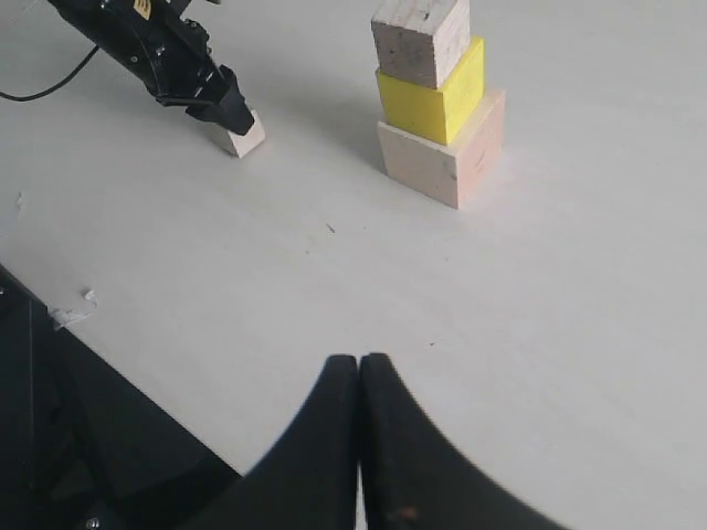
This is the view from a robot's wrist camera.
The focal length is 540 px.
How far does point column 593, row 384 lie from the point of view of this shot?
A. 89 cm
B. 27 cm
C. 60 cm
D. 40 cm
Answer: D
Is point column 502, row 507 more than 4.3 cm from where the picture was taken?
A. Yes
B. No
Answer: A
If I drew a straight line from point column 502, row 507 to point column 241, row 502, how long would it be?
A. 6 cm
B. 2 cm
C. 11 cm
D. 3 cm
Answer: D
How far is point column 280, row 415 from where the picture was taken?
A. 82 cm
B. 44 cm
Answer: B
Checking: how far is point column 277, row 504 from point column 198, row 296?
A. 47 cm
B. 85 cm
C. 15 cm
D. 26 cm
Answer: A
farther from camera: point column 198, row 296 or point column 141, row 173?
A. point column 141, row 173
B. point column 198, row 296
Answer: A
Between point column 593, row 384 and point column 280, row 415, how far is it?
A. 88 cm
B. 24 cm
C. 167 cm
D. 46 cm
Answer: B
